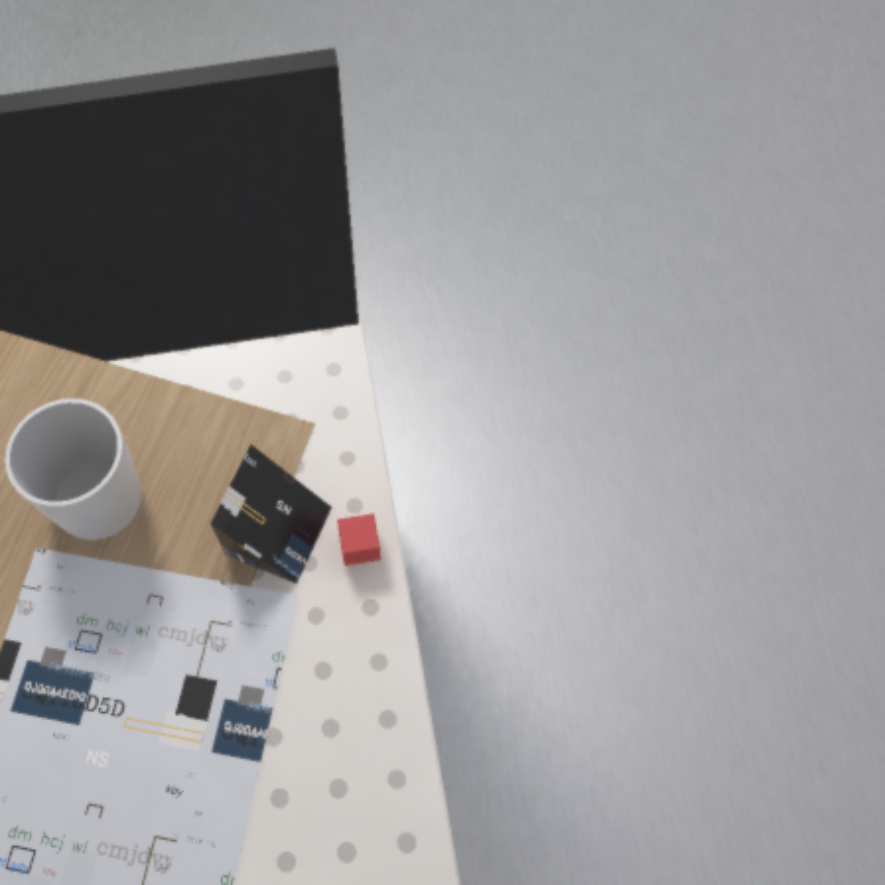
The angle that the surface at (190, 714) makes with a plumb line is 90 deg.
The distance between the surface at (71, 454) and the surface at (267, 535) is 17.6 cm.
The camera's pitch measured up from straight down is 25 deg.
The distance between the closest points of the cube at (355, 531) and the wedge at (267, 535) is 1.3 cm.
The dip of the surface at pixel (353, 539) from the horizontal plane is 0 deg.
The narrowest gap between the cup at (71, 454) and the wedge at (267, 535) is 7.5 cm.
